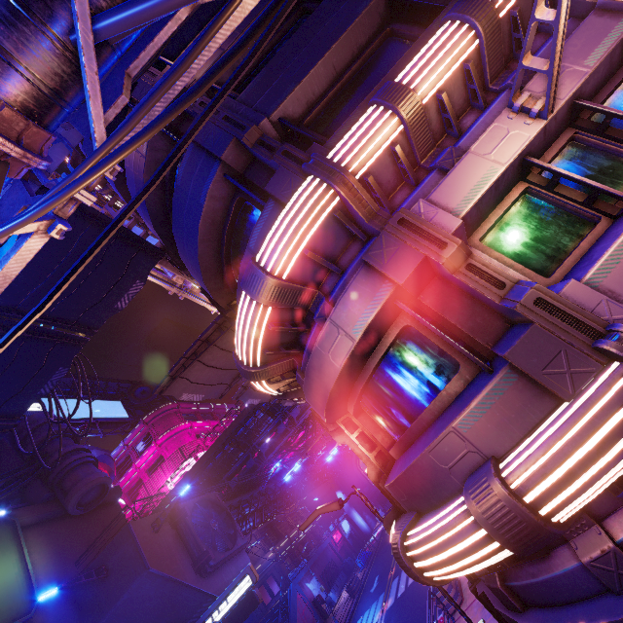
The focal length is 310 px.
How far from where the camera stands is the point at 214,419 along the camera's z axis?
2467 inches

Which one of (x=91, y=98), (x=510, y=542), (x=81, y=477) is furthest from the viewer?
(x=81, y=477)

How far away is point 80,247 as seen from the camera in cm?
944

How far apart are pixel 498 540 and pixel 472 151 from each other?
527 cm

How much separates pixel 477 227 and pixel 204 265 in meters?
6.15

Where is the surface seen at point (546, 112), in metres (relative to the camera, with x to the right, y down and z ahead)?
(3.44, -2.91, 4.55)

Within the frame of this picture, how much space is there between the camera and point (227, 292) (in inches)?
356

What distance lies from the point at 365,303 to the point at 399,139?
2842mm

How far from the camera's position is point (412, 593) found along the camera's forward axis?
18875mm

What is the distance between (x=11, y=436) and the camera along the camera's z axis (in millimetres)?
22969

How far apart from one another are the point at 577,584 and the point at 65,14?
8877mm

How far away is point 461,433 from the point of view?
13.3 feet

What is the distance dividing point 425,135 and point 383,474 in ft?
22.4

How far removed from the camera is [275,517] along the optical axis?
49844 mm

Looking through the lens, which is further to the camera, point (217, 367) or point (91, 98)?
point (217, 367)

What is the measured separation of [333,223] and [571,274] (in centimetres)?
349

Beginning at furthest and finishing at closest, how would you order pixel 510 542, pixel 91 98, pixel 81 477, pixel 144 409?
pixel 144 409 → pixel 81 477 → pixel 91 98 → pixel 510 542

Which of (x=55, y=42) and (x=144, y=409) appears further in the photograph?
(x=144, y=409)

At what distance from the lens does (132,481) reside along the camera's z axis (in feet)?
164

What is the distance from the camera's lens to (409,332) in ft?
16.9

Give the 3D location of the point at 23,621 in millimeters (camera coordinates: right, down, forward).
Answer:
(-13714, 14782, 14852)

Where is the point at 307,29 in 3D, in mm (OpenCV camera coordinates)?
(-101, -6506, 7191)

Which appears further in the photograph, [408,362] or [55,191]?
[408,362]
